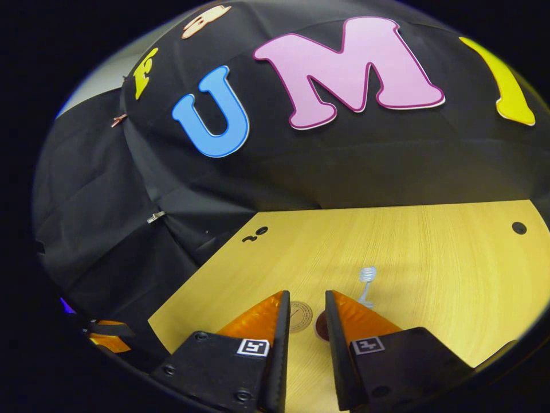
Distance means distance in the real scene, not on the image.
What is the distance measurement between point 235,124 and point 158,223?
769mm

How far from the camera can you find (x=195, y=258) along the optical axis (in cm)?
104.4

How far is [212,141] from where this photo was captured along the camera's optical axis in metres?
0.559

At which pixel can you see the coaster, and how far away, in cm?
[298, 316], 29.9 cm

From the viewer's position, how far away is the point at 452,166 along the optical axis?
0.259m

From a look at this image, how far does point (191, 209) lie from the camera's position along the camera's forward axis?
0.885 metres

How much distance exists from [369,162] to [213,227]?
80.7 centimetres

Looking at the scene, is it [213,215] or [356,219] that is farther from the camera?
[213,215]

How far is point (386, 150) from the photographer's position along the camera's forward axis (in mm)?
338

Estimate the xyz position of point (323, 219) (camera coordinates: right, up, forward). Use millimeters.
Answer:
(153, -48, 564)

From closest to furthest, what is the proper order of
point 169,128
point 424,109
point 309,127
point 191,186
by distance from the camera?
point 424,109 < point 309,127 < point 169,128 < point 191,186

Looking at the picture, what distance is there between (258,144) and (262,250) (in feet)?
1.183

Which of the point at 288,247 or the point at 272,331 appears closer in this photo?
the point at 272,331

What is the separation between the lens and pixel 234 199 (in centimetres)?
74.3

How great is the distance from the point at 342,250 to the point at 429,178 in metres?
0.295

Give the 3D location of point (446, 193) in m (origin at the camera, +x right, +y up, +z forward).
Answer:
(0.418, 0.044, 0.311)

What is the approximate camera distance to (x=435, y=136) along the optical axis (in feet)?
0.804

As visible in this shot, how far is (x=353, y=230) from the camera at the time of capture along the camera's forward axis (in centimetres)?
45.4
